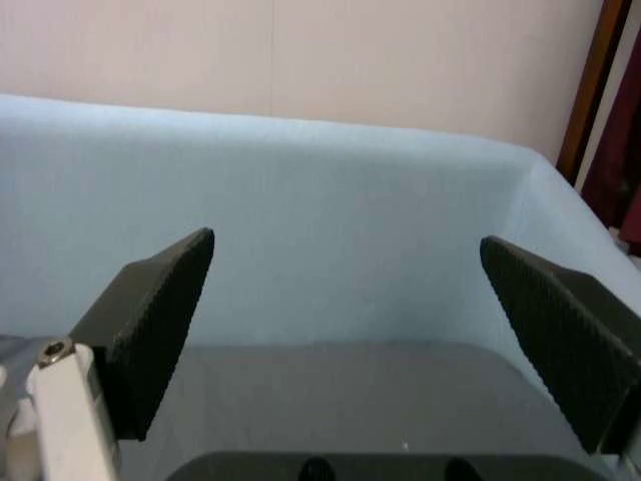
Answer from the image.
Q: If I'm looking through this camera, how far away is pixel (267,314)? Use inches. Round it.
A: About 16 inches
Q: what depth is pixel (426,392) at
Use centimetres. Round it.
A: About 44 centimetres
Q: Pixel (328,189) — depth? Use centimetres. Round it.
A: About 36 centimetres
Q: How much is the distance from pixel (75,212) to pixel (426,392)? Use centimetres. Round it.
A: About 46 centimetres
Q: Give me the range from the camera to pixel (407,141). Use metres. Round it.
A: About 0.36 metres
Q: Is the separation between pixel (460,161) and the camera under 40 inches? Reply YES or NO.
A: YES
